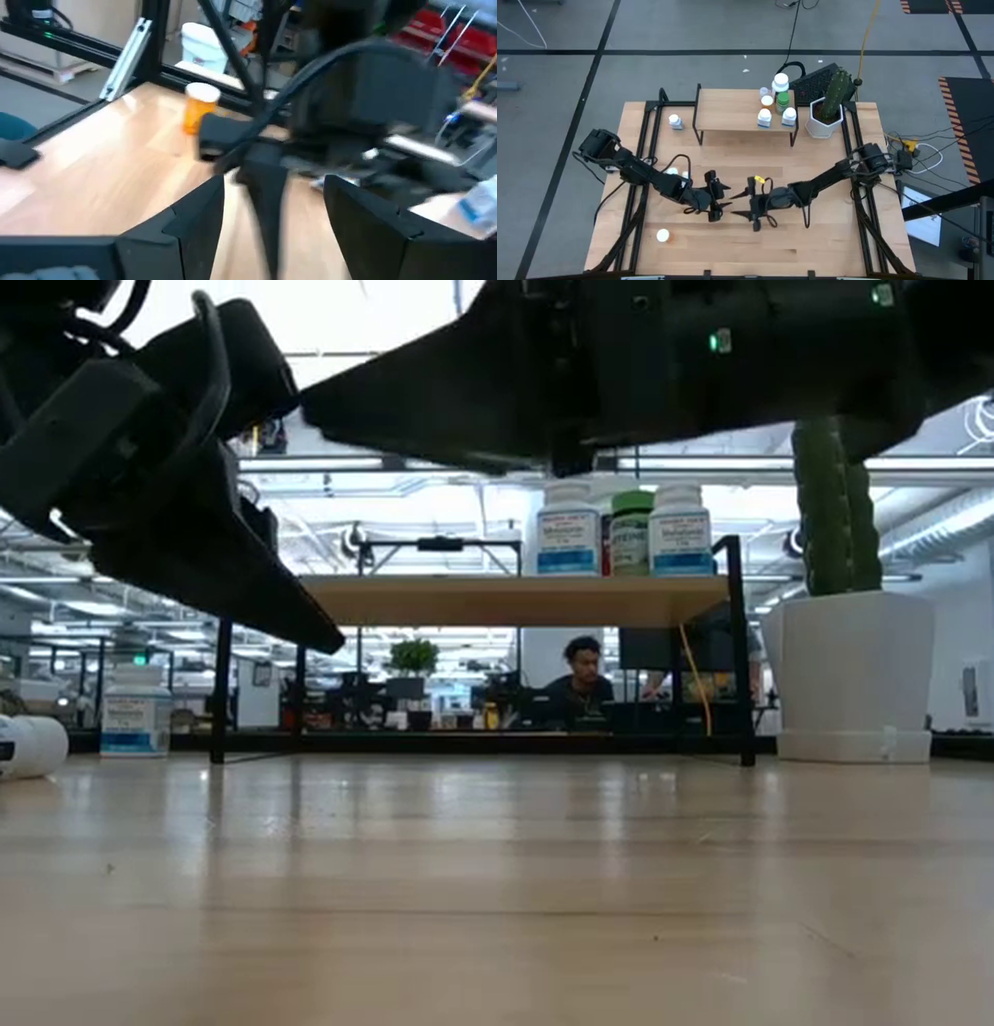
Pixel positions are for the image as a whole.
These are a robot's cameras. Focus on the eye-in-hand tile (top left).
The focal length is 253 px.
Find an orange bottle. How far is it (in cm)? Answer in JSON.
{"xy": [200, 105], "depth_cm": 34.7}
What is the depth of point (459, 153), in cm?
310.3
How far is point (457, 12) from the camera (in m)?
3.474
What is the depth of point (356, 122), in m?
0.121
